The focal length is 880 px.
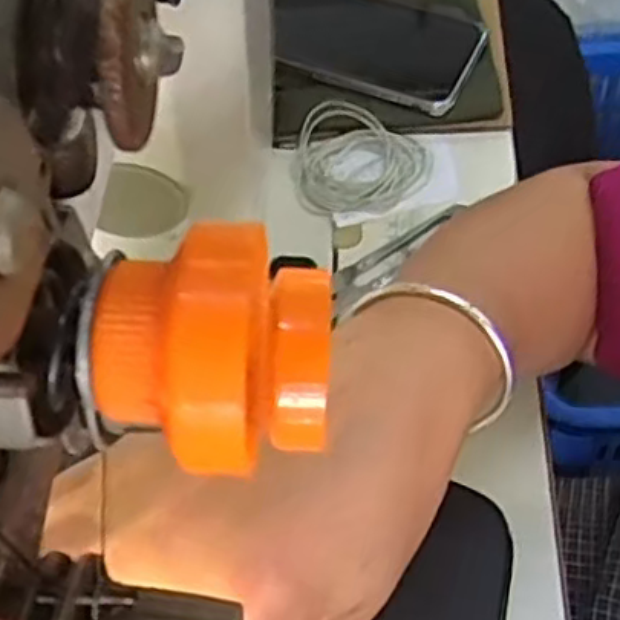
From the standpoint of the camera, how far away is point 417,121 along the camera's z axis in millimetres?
556

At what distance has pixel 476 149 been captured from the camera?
0.552 meters

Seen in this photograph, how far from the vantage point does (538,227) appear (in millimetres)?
378

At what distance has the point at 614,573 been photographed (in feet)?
1.764

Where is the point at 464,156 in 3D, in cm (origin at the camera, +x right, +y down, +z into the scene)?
(9.9, -9.8, 55.1)

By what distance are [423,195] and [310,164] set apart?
0.075 metres

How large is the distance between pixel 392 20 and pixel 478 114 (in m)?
0.099

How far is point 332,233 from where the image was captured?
1.744ft

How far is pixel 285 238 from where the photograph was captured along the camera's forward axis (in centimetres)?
53.1

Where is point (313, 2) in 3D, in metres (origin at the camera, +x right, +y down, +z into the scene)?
(0.003, -0.213, 0.601)

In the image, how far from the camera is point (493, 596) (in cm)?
38.0

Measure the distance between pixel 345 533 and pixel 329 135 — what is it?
0.376 metres

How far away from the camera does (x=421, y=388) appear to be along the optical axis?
10.66 inches

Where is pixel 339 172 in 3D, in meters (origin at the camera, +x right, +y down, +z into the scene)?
(0.019, -0.088, 0.557)

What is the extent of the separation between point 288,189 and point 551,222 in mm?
212

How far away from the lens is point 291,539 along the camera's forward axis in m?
0.221

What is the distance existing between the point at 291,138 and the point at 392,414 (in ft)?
1.135
